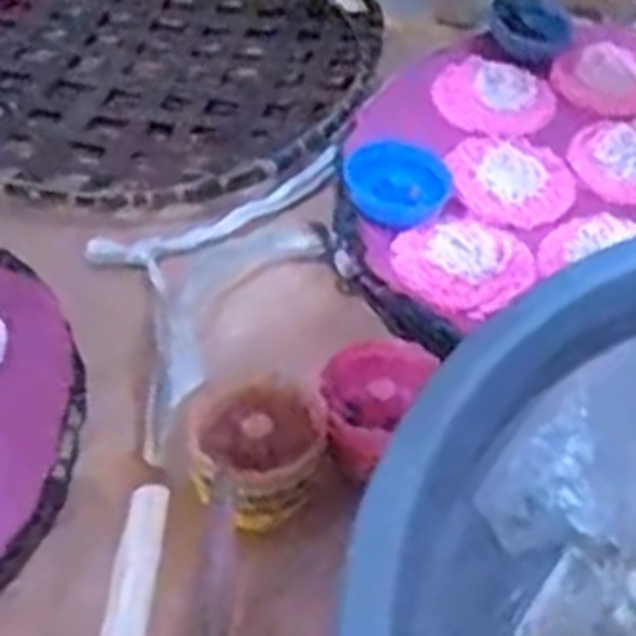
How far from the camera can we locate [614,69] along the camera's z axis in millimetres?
749

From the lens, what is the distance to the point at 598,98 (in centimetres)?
73.5

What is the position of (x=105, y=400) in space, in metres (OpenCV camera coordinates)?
(-0.107, 0.042, 0.586)

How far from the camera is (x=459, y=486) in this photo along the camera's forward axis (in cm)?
38.2

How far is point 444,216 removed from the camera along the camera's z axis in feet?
2.111

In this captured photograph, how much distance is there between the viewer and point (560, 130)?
0.709 metres

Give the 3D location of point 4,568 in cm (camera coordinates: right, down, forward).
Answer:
(-13.8, 11.1, 51.9)

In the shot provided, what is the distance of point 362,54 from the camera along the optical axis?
83.9 cm

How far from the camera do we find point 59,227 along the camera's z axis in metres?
0.692

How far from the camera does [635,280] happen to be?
0.428 m

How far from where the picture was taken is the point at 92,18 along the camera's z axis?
2.890 ft

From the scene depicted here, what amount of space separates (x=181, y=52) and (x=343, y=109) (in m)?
0.159

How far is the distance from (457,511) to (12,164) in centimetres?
46.2

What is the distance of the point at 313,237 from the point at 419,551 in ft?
1.136

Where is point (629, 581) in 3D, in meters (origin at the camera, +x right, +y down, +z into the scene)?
(0.128, 0.109, 0.457)

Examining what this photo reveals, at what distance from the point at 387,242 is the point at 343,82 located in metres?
0.227

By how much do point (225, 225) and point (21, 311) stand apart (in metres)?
0.128
